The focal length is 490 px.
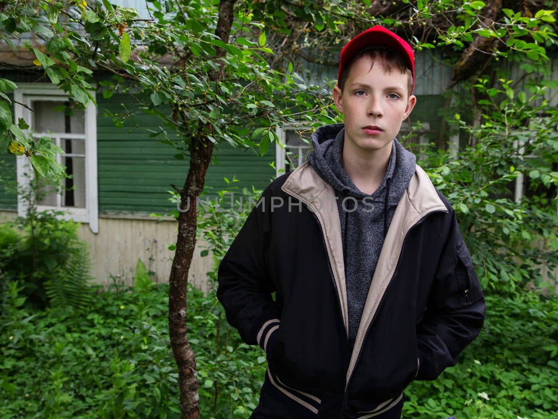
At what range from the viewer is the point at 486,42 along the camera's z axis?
219 inches

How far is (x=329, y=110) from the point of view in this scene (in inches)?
107

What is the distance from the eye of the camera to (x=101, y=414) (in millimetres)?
3578

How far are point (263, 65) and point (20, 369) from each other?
163 inches

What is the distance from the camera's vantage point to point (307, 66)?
6.88m

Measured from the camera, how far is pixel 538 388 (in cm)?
420

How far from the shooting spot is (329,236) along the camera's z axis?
165 cm

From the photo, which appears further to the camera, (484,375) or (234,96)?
(484,375)

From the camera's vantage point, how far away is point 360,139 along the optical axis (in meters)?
1.68

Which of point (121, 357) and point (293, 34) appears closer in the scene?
point (121, 357)

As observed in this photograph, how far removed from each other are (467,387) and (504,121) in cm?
231

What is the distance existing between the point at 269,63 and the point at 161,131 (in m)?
3.81

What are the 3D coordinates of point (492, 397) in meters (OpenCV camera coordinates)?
(1.80, 1.58, 4.14)

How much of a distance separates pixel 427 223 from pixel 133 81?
1935 mm

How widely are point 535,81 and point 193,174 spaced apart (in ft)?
17.6

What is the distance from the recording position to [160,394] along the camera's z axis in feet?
8.79

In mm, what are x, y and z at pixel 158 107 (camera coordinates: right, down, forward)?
(-546, -462, 2185)

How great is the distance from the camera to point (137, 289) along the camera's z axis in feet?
22.6

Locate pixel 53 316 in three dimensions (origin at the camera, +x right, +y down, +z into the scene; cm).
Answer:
(-285, 136, 614)

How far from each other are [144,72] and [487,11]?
5.05 meters

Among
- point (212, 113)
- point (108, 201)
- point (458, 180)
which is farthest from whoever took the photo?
point (108, 201)

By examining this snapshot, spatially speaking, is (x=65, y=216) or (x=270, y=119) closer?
(x=270, y=119)

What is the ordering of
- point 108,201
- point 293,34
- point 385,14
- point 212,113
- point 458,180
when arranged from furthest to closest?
point 108,201 > point 293,34 > point 385,14 > point 458,180 > point 212,113
